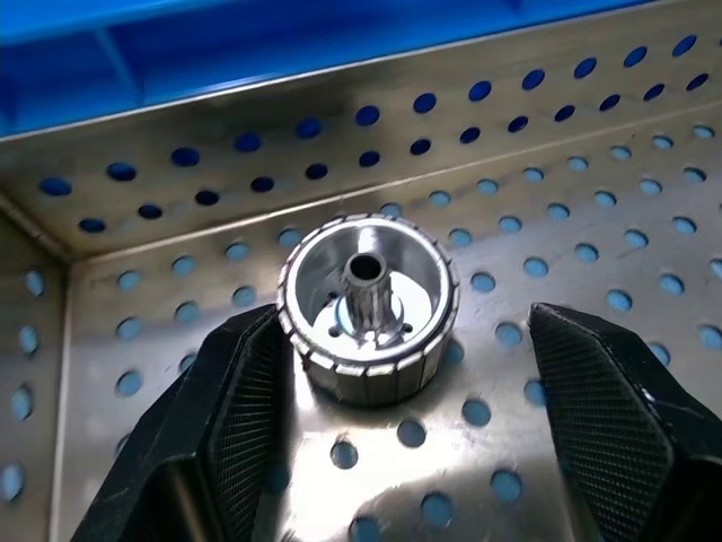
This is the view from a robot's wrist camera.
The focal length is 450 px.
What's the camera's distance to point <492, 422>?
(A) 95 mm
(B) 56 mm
(A)

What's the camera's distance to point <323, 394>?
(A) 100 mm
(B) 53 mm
(A)

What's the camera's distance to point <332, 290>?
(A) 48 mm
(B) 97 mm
(B)

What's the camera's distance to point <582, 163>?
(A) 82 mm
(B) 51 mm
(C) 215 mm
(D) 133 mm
(D)

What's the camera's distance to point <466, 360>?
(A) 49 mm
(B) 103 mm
(B)

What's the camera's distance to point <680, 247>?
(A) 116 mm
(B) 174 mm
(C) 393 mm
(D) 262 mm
(A)

